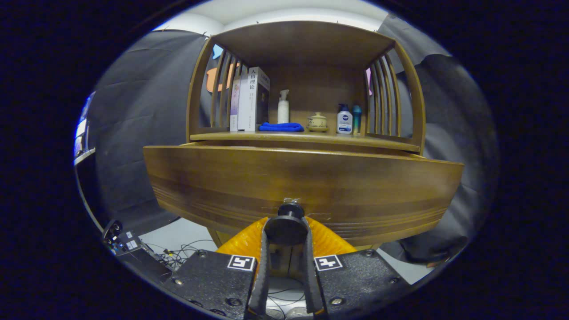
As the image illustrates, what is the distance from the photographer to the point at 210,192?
0.531ft

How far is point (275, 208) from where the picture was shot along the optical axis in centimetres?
15.1

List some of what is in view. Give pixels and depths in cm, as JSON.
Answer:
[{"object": "small dark round knob", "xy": [290, 209], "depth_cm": 13.2}, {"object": "wooden countertop", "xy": [306, 138], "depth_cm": 25.5}, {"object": "white pump bottle", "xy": [283, 106], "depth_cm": 52.9}, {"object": "small ceramic lidded jar", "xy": [317, 121], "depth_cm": 50.8}, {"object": "folded blue cloth", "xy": [281, 127], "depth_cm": 45.6}]

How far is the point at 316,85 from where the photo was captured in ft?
1.738

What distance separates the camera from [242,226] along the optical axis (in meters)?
0.167

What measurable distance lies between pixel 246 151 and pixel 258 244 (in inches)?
3.85

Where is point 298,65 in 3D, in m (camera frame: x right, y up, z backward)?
(0.046, 0.524, -0.508)

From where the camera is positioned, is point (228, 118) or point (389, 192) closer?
point (389, 192)

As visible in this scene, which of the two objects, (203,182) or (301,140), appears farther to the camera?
(301,140)

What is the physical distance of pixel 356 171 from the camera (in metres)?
0.127

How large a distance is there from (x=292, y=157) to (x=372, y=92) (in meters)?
0.569

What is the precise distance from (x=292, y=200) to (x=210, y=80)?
126.3 centimetres

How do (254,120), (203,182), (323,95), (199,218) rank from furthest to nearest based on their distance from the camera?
(323,95) → (254,120) → (199,218) → (203,182)

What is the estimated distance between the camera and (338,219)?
0.145 meters

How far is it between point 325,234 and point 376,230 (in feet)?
0.303

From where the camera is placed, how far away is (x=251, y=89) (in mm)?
414

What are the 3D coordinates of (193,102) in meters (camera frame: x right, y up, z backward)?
(-0.244, 0.189, -0.280)

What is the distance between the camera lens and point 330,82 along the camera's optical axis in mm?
516
